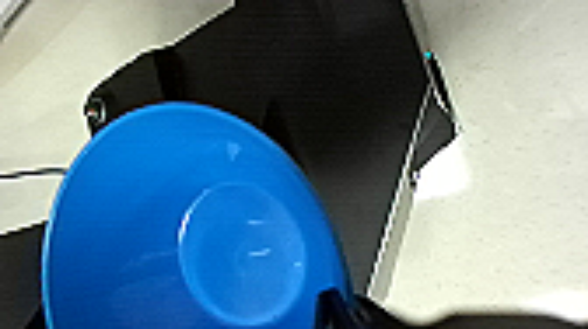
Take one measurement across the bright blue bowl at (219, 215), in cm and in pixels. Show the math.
Real size: about 12.9 cm
Edge pixels: (54, 215), (323, 215)
Size in the image = 323 - 54 = 269 px
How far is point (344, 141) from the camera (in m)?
0.421
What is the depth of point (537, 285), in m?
0.622
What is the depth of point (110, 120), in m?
0.625
